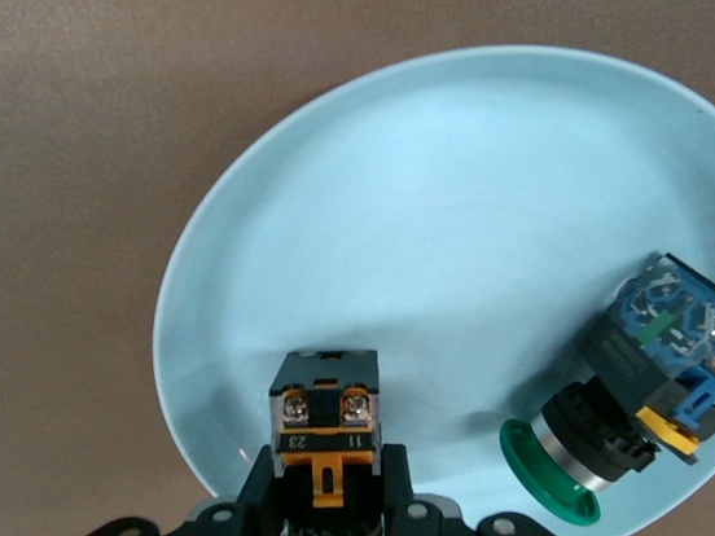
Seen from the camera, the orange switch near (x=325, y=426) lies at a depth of 12.5 cm.
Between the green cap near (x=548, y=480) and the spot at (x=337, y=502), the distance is 6.5 cm.
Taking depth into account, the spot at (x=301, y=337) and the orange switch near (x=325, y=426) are 3.5 cm apart.
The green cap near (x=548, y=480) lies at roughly 14.5 cm from the camera.
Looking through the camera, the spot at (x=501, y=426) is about 15.9 cm away.
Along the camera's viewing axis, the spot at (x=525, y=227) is 14.1 cm out.
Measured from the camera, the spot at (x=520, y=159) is 13.2 cm away.
